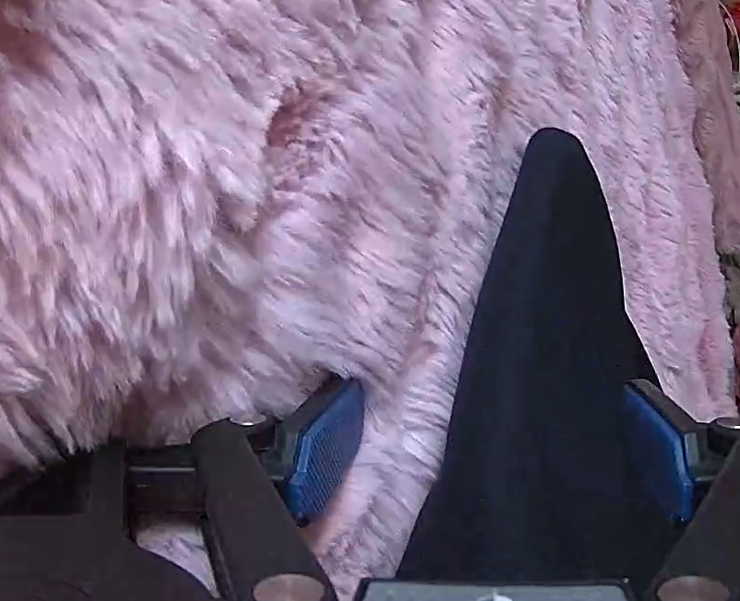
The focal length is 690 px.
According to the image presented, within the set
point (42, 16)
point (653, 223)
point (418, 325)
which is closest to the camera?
point (42, 16)

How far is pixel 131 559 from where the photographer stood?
0.069 m

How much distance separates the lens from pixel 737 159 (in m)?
0.923

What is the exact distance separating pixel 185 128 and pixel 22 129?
3.5 centimetres

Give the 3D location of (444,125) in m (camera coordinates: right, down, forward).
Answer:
(0.022, -0.053, 0.205)

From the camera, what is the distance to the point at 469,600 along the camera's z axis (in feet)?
0.208

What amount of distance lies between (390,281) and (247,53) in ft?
0.218

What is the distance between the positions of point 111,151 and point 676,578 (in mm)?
106

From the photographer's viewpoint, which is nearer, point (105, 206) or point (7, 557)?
point (7, 557)

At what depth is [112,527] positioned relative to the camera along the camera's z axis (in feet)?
0.247

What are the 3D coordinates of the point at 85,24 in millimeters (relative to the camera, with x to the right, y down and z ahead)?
(-52, -47, 108)

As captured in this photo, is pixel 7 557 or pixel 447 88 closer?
pixel 7 557

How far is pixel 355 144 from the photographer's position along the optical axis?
16.8 cm

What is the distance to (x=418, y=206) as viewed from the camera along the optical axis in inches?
7.43

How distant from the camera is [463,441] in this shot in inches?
7.00

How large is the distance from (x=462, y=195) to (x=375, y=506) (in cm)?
10.0

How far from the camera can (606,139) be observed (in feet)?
1.127

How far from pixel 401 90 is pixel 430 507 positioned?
11.2 centimetres

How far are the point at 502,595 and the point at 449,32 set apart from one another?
0.619ft

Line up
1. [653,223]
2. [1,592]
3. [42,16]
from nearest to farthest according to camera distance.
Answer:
[1,592] → [42,16] → [653,223]

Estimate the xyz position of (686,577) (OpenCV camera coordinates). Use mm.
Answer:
(31, 30, 62)

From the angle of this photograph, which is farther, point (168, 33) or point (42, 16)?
point (168, 33)

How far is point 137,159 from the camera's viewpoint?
11.7cm
